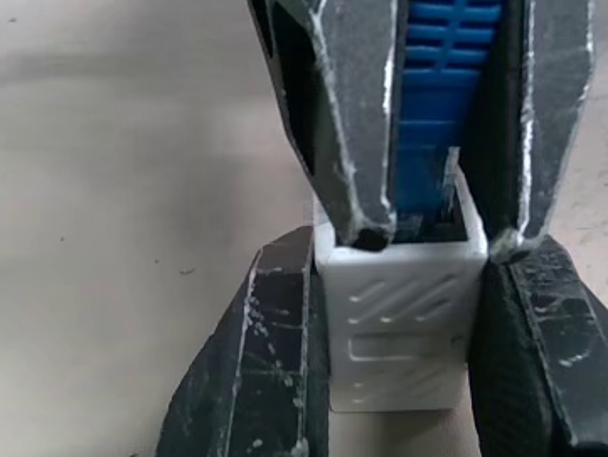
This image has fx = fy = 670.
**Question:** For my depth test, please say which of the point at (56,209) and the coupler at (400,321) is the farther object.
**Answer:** The point at (56,209).

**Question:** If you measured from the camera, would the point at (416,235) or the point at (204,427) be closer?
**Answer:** The point at (204,427).

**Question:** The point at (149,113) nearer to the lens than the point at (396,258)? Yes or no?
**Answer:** No.

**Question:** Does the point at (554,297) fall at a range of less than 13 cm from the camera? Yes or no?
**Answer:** Yes.

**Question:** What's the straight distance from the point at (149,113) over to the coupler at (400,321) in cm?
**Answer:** 7.5 cm.

